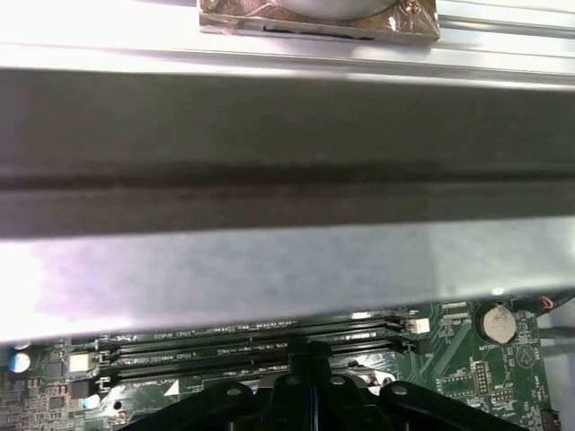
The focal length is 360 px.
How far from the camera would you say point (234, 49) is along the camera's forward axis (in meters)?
0.219

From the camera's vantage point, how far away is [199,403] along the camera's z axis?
0.096 metres

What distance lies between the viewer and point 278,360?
17.0cm

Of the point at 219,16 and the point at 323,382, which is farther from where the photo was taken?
the point at 219,16

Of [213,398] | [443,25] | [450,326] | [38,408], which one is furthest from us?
[443,25]

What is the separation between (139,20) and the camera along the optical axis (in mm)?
209

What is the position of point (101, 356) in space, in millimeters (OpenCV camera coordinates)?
(-77, 57, 146)

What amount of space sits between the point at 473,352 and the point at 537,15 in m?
0.252

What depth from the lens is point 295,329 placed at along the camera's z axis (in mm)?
174

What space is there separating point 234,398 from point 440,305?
13.4 cm

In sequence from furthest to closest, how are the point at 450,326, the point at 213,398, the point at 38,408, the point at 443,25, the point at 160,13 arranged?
the point at 443,25 > the point at 160,13 > the point at 450,326 > the point at 38,408 > the point at 213,398

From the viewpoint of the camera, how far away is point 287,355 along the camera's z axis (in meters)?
0.170

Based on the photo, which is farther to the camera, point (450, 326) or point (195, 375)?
point (450, 326)

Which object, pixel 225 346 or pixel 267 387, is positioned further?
pixel 225 346

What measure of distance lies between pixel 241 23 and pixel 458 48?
0.153 meters

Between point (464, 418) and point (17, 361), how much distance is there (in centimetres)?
16.5

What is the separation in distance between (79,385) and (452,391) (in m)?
0.178

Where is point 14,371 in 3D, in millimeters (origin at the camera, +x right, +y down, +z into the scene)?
(-110, 61, 143)

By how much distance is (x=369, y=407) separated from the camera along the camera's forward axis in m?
0.094

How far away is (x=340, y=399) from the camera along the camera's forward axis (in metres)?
0.100

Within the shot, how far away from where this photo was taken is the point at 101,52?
201 mm

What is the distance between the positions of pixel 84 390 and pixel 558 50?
1.193 feet

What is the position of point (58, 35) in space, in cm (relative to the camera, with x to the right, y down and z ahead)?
(-12.7, -10.4, 19.7)
